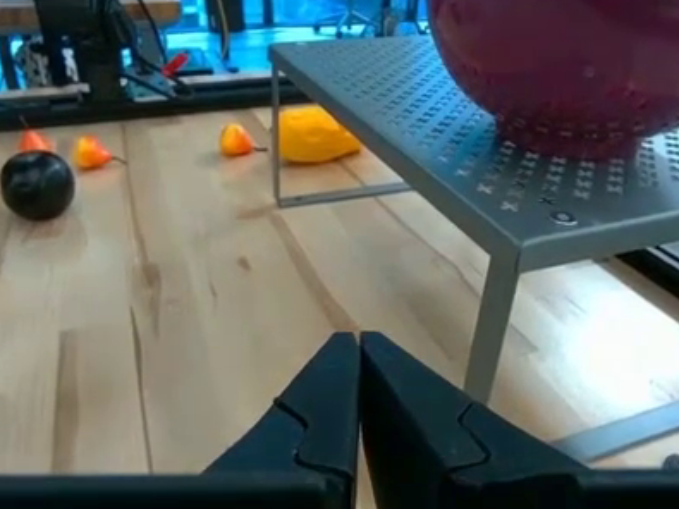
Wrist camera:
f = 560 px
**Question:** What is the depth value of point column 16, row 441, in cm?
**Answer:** Around 26.8 centimetres.

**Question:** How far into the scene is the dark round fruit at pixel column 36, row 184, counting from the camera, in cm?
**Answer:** Around 44.3 centimetres.

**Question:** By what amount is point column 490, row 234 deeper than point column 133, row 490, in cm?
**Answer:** Around 16.1 centimetres.

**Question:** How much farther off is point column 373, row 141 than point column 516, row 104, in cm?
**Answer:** Around 5.0 centimetres.

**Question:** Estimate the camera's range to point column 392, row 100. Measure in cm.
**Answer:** Around 31.3 centimetres.

